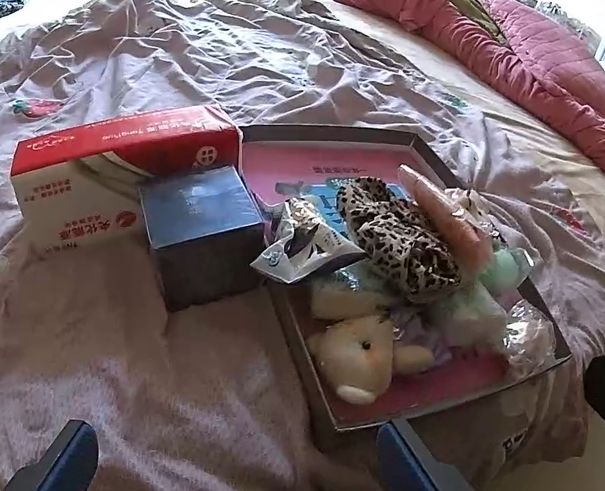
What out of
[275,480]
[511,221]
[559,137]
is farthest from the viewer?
[559,137]

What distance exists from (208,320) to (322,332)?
0.080 meters

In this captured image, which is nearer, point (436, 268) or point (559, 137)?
point (436, 268)

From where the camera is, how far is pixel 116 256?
0.294 meters

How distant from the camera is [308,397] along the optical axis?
0.232m

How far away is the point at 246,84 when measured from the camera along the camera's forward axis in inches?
21.76

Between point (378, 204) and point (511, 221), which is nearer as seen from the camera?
point (378, 204)

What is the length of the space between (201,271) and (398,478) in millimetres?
202

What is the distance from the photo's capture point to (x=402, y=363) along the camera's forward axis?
0.235 m

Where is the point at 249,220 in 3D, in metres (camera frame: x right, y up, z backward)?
(-0.034, 0.016, -0.262)

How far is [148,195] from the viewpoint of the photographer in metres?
0.270

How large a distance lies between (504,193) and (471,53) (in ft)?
2.056

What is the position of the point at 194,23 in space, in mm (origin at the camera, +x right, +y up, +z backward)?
(-207, 488, -757)

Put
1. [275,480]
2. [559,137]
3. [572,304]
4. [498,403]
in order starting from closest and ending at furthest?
[275,480] < [498,403] < [572,304] < [559,137]

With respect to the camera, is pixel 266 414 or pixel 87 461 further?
pixel 266 414

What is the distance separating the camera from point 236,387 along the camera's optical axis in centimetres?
23.6

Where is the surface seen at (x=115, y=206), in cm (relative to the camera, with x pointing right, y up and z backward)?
(-14.2, 3.4, -28.8)

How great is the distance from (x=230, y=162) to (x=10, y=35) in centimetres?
63.5

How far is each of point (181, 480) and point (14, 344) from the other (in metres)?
0.151

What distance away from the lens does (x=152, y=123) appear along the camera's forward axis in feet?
0.987

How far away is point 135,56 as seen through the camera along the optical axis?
22.25 inches

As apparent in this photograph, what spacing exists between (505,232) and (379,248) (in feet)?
0.715

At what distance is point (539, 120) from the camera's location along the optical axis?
0.783 metres
